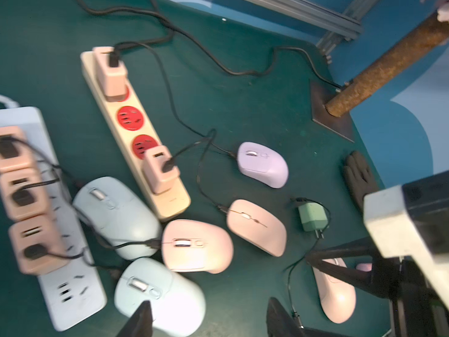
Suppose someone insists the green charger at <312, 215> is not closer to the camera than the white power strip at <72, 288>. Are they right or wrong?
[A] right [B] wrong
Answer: A
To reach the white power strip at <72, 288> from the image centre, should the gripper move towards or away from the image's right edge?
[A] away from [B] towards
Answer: A
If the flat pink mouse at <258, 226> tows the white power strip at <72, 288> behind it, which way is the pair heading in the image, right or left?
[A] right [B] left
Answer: A
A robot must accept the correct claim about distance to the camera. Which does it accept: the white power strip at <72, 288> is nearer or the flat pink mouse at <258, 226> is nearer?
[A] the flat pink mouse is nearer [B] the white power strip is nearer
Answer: B
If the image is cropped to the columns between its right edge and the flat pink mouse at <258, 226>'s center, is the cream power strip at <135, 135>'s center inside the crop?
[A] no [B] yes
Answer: A
